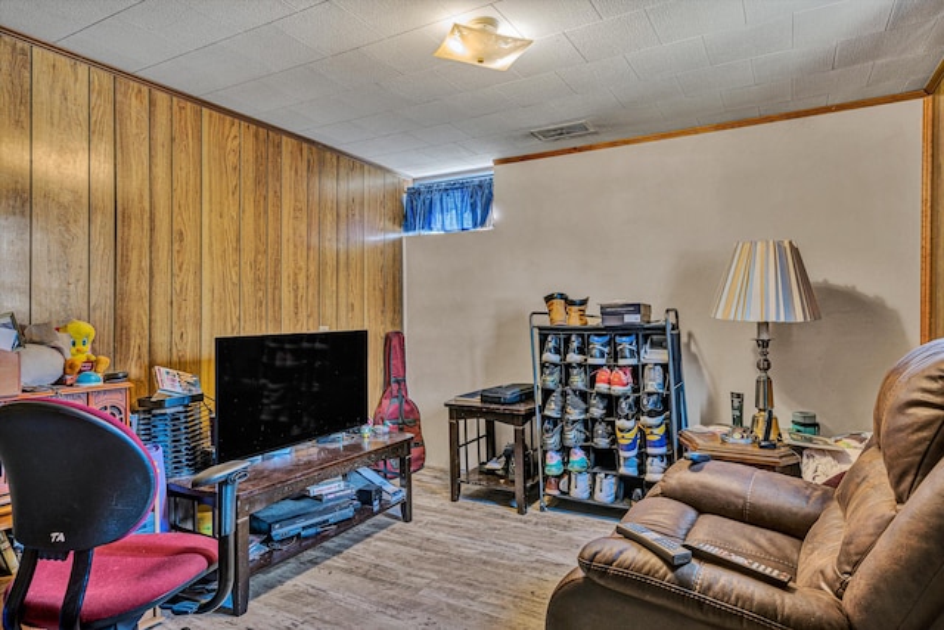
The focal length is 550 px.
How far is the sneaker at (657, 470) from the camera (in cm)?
317.0
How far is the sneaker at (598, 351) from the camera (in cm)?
333.8
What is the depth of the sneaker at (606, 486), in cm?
329.3
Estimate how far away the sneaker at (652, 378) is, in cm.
319.1
